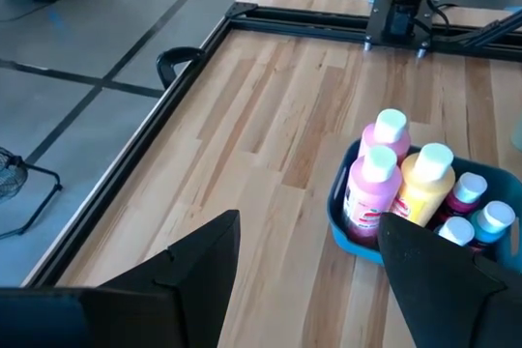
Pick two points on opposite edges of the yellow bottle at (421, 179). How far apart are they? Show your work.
True size ≈ 4.5 cm
Edge pixels: (401, 169), (447, 193)
Size in the image = sqrt((447 - 401)^2 + (193 - 169)^2) = 52 px
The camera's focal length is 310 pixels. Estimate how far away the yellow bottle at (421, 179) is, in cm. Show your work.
Depth = focal length * true size / size in the image = 310 * 4.5 / 52 = 26.8 cm
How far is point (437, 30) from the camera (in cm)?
63.2
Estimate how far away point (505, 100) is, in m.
0.530
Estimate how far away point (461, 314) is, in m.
0.065
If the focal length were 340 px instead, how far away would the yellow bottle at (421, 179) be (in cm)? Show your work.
Depth = focal length * true size / size in the image = 340 * 4.5 / 52 = 29.4 cm
